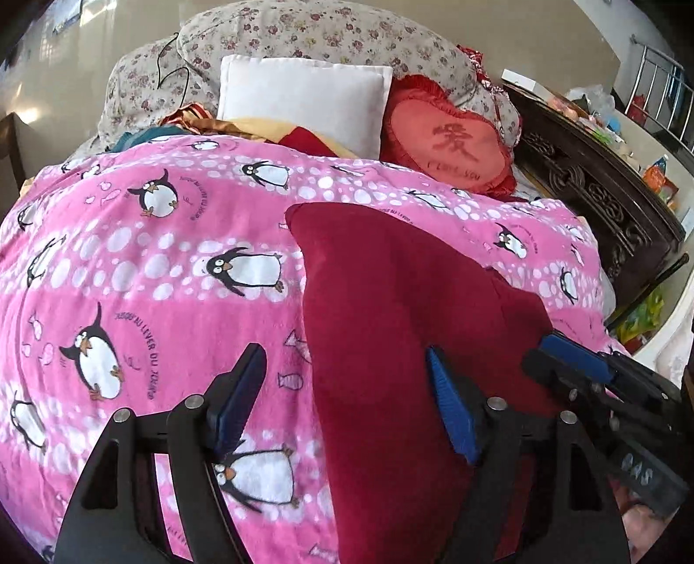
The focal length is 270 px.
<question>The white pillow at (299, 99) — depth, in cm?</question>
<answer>46.0 centimeters.</answer>
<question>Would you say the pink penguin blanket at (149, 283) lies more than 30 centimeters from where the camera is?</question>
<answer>No.</answer>
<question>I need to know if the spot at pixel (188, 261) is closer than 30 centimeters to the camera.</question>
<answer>Yes.</answer>
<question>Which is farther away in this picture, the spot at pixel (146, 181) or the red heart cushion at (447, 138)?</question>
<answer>The red heart cushion at (447, 138).</answer>
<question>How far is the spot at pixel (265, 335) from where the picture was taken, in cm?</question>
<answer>13.7 centimeters.</answer>
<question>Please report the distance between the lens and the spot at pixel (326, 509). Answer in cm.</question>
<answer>11.4 centimeters.</answer>
